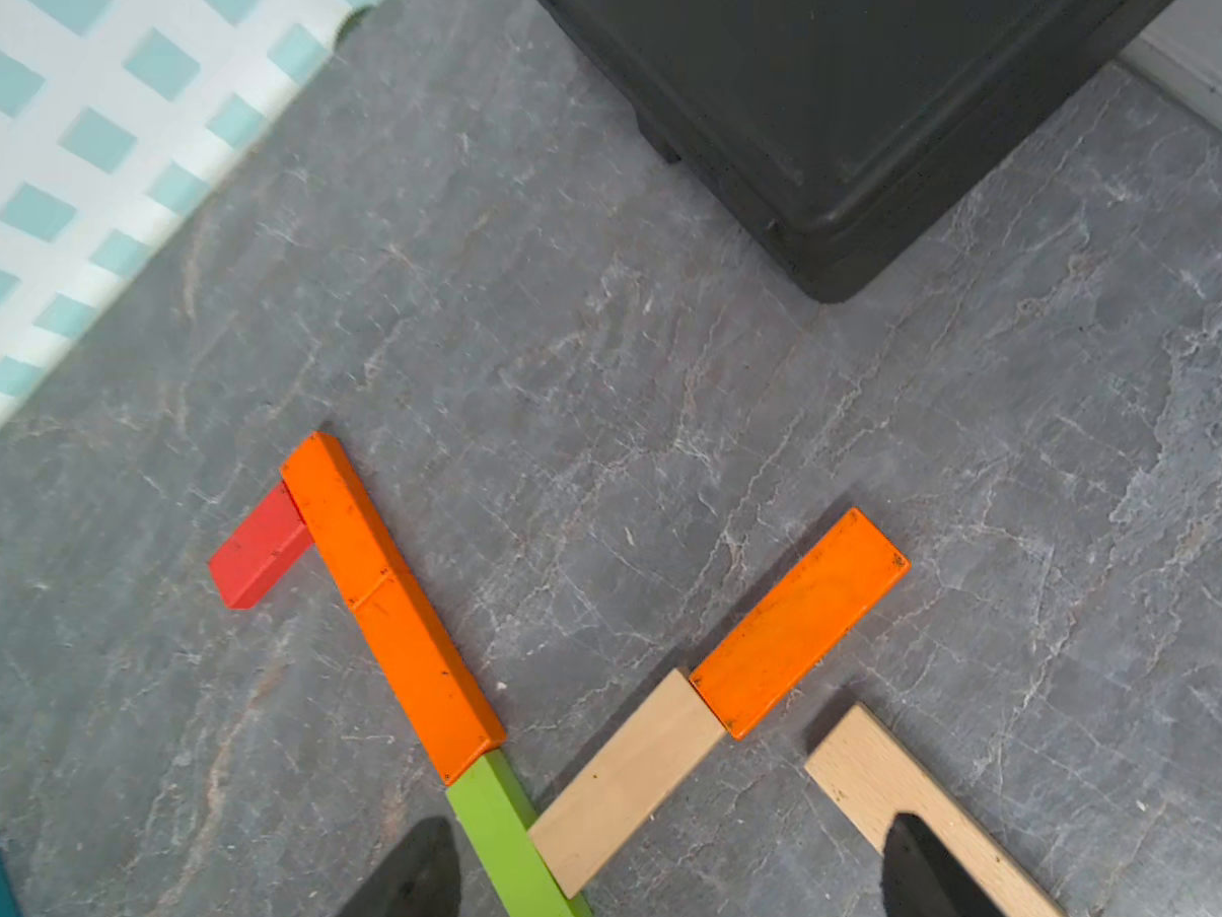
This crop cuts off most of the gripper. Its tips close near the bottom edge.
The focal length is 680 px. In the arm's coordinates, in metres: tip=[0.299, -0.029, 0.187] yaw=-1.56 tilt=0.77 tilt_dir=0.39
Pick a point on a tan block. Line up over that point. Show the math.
Tan block: pixel (627, 783)
Going straight down, the gripper lands at: (828, 746)
Offset right in the image ≈ -0.079 m
Offset up in the image ≈ -0.017 m
Image right, in the arm's axes = (cos(yaw), sin(yaw)) = (cos(-1.56), sin(-1.56)) = (0.011, -1.000)
Image up, in the arm's axes = (-sin(yaw), cos(yaw)) = (1.000, 0.011)
Move = offset right × image right + offset up × image up = -0.079 × (0.011, -1.000) + (-0.017) × (1.000, 0.011) = (-0.018, 0.079) m
Goal = tip + move = (0.299, -0.029) + (-0.018, 0.079) = (0.281, 0.050) m
Length of the move = √((-0.018)² + 0.079²) = 0.081 m
Lined up already (within 0.02 m)? 0.081 ≥ 0.02, so no
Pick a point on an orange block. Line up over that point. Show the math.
Orange block: pixel (801, 620)
Going straight down, the gripper lands at: (828, 746)
Offset right in the image ≈ -0.009 m
Offset up in the image ≈ 0.041 m
Image right, in the arm's axes = (cos(yaw), sin(yaw)) = (cos(-1.56), sin(-1.56)) = (0.011, -1.000)
Image up, in the arm's axes = (-sin(yaw), cos(yaw)) = (1.000, 0.011)
Move = offset right × image right + offset up × image up = -0.009 × (0.011, -1.000) + 0.041 × (1.000, 0.011) = (0.041, 0.009) m
Goal = tip + move = (0.299, -0.029) + (0.041, 0.009) = (0.340, -0.020) m
Length of the move = √(0.041² + 0.009²) = 0.042 m
Lined up already (within 0.02 m)? 0.042 ≥ 0.02, so no
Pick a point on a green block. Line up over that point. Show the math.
Green block: pixel (516, 852)
Going straight down, the gripper lands at: (828, 746)
Offset right in the image ≈ -0.128 m
Offset up in the image ≈ -0.046 m
Image right, in the arm's axes = (cos(yaw), sin(yaw)) = (cos(-1.56), sin(-1.56)) = (0.011, -1.000)
Image up, in the arm's axes = (-sin(yaw), cos(yaw)) = (1.000, 0.011)
Move = offset right × image right + offset up × image up = -0.128 × (0.011, -1.000) + (-0.046) × (1.000, 0.011) = (-0.047, 0.127) m
Goal = tip + move = (0.299, -0.029) + (-0.047, 0.127) = (0.252, 0.098) m
Length of the move = √((-0.047)² + 0.127²) = 0.135 m
Lined up already (within 0.02 m)? 0.135 ≥ 0.02, so no
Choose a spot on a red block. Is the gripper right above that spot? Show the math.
Red block: pixel (258, 547)
Going straight down, the gripper lands at: (828, 746)
Offset right in the image ≈ -0.288 m
Offset up in the image ≈ 0.078 m
Image right, in the arm's axes = (cos(yaw), sin(yaw)) = (cos(-1.56), sin(-1.56)) = (0.011, -1.000)
Image up, in the arm's axes = (-sin(yaw), cos(yaw)) = (1.000, 0.011)
Move = offset right × image right + offset up × image up = -0.288 × (0.011, -1.000) + 0.078 × (1.000, 0.011) = (0.075, 0.289) m
Goal = tip + move = (0.299, -0.029) + (0.075, 0.289) = (0.374, 0.260) m
Length of the move = √(0.075² + 0.289²) = 0.299 m
Lined up (within 0.02 m)? 0.299 ≥ 0.02, so no
